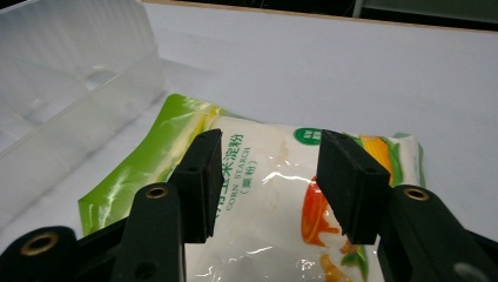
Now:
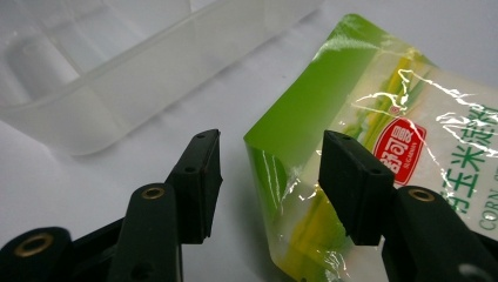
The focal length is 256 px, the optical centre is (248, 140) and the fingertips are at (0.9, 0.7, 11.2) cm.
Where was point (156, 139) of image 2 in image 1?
[34, 217]
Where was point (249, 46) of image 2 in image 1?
[111, 131]
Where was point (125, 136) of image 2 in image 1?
[8, 222]
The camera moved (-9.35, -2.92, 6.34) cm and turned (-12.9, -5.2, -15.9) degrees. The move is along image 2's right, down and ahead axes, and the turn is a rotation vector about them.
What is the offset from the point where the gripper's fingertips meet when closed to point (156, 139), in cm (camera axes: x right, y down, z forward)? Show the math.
Match in image 1: (34, 217)
Lens distortion: small
Corrected for the turn = (34, 217) rotated by (12.9, 5.2, 15.9) degrees = (69, 102)
Disparity in x = 69 - 156 = -87 px
Pixels from centre = 69 - 248 = -179 px
Depth = (focal length × move right - pixels from centre × move ahead) / disparity = (256 × (-9.35) - (-179) × 6.34) / (-87) = (-2393.6 - (-1134.86)) / (-87) = -1258.74 / (-87) = 14.5 cm
Right of the camera = (x - centre x) × depth / focal length = (156 - 248) × 14.5 / 256 = -5.2 cm
Down from the camera = (y - centre y) × depth / focal length = (139 - 140) × 14.5 / 256 = -0.1 cm
Offset = (right, down, depth) - fingertips = (-5.2, -0.1, 14.5) - (0.9, 0.7, 11.2) = (-6.1, -0.8, 3.3) cm
Between the fingers? no
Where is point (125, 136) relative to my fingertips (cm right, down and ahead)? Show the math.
Match in image 1: (8, 222)
Lens distortion: small
Corrected for the turn = (8, 222) rotated by (12.9, 5.2, 15.9) degrees = (47, 100)
Disparity in x = 47 - 125 = -78 px
Pixels from centre = 47 - 248 = -201 px
Depth = (focal length × move right - pixels from centre × move ahead) / disparity = (256 × (-9.35) - (-201) × 6.34) / (-78) = (-2393.6 - (-1274.34)) / (-78) = -1119.26 / (-78) = 14.3 cm
Right of the camera = (x - centre x) × depth / focal length = (125 - 248) × 14.3 / 256 = -6.9 cm
Down from the camera = (y - centre y) × depth / focal length = (136 - 140) × 14.3 / 256 = -0.2 cm
Offset = (right, down, depth) - fingertips = (-6.9, -0.2, 14.3) - (0.9, 0.7, 11.2) = (-7.8, -0.9, 3.1) cm
Between the fingers? no
